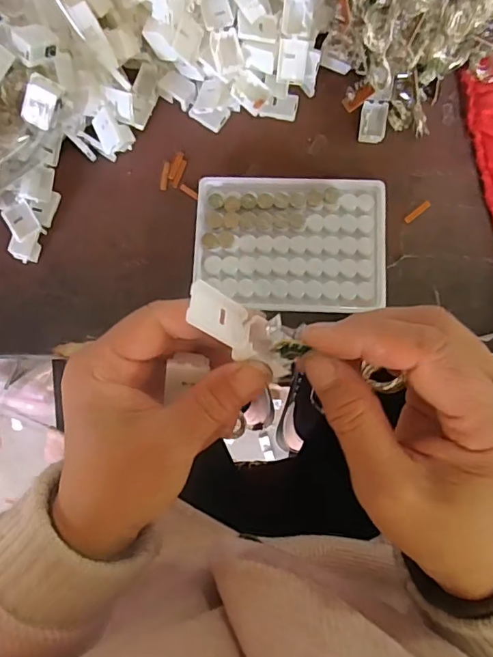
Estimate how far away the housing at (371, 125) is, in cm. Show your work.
Opposite edges: (375, 101), (370, 144)
True size ≈ 3.1 cm
Size in pixels = √((375 − 370)² + (144 − 101)²) = 43 px
Focal length ≈ 500 px
Distance from the camera = focal length × true size ÷ size in pixels = 500 × 3.1 ÷ 43 = 36.0 cm
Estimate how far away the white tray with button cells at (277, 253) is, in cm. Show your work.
Opposite edges: (194, 245), (385, 245)
True size ≈ 13.4 cm
Size in pixels = 385 − 194 = 191 px
Distance from the camera = focal length × true size ÷ size in pixels = 500 × 13.4 ÷ 191 = 35.1 cm
